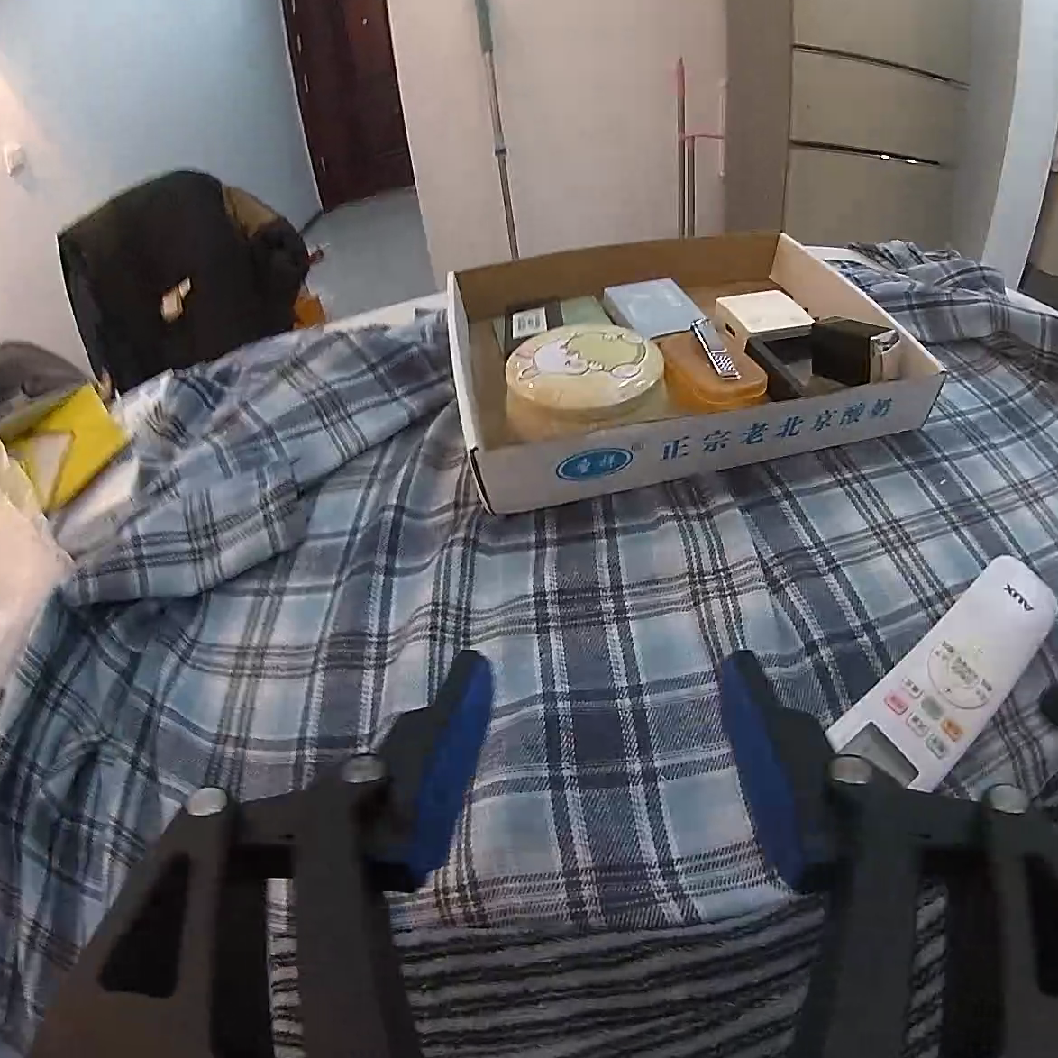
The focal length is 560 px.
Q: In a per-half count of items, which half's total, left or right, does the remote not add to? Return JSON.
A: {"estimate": "left"}
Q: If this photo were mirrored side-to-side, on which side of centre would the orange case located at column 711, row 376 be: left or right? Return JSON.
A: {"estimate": "left"}
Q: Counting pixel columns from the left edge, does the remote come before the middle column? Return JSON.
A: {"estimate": "no"}
